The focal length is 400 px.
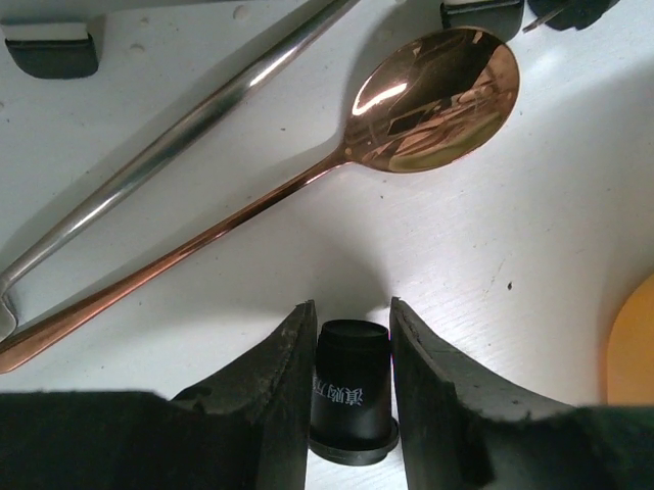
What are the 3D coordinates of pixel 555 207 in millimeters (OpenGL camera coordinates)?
(80, 14, -140)

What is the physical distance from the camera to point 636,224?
0.469 feet

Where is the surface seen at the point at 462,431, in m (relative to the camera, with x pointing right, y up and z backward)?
(0.021, -0.029, -0.062)

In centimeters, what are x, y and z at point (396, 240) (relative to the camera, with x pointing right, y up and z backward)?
(2.4, 0.2, -14.2)

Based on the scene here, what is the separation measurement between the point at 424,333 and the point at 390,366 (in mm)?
31

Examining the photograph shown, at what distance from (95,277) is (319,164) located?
0.290 ft

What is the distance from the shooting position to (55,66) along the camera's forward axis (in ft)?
0.38

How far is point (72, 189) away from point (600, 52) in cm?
17.8

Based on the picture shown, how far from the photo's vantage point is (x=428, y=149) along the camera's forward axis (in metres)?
0.12

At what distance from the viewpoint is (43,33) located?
4.25 inches

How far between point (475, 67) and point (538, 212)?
58mm

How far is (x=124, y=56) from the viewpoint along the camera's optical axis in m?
0.12

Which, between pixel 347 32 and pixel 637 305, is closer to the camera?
pixel 347 32

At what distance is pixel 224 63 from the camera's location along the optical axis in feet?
0.40

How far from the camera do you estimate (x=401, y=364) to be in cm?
11.7

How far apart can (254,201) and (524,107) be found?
95mm

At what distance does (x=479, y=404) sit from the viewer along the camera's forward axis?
6.2cm

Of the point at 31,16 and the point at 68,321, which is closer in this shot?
the point at 31,16

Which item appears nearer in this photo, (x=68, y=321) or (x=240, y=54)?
(x=240, y=54)

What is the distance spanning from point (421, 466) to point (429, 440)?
1.2 cm

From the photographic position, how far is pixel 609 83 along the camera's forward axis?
0.429ft
